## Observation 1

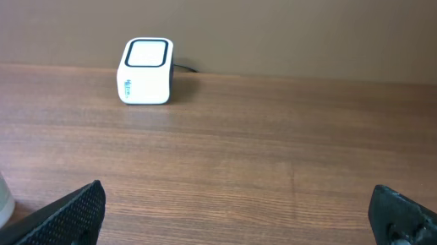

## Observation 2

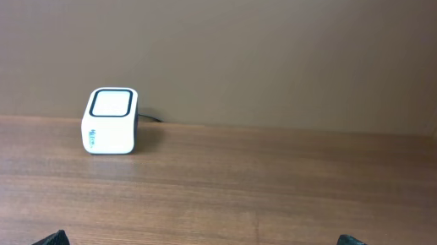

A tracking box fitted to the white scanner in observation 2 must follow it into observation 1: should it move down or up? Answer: up
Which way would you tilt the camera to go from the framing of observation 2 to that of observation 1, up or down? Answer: down
